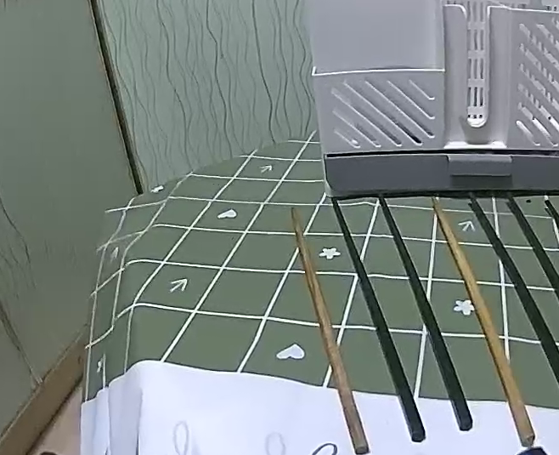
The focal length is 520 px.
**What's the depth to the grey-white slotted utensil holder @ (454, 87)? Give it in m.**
roughly 0.395 m

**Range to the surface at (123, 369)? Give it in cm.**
roughly 30.9 cm

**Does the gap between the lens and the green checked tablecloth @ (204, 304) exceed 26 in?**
no

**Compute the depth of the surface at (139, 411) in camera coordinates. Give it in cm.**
roughly 27.1 cm

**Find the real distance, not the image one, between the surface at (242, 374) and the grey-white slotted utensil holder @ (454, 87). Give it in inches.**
roughly 11.0 in

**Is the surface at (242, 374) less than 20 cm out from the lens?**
no

